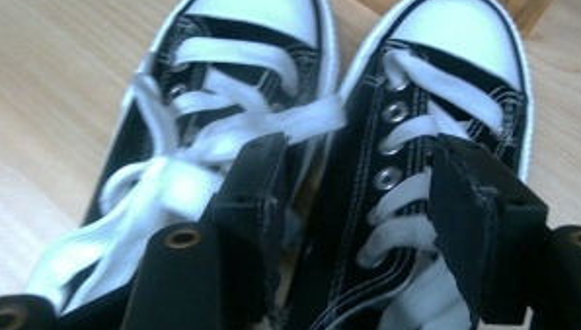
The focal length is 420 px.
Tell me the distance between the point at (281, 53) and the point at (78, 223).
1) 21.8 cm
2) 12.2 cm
2
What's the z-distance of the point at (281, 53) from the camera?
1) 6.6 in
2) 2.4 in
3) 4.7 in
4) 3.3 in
1
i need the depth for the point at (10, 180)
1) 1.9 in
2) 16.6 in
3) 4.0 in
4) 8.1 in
4
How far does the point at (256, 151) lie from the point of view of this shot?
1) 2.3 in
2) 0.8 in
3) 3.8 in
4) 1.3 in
3
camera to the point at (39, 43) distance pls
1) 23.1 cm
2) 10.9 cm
1
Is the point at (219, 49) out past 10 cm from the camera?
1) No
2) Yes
2
